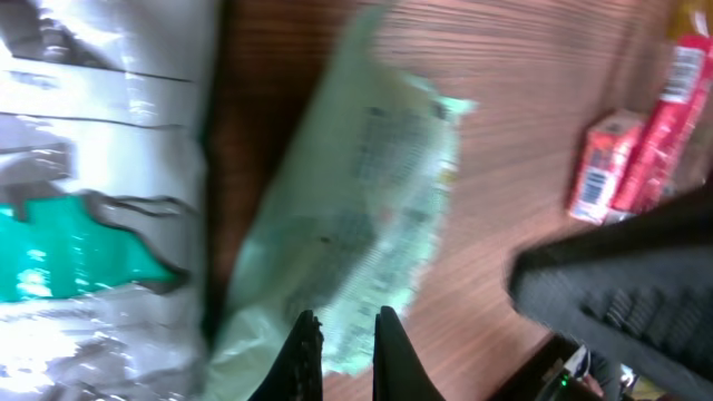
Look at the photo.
* **width of the red packet at (613, 135) (centimeters):** 3
* **the red packet at (613, 135) estimated length (centimeters):** 9
* **the red packet at (613, 135) depth (centimeters):** 24
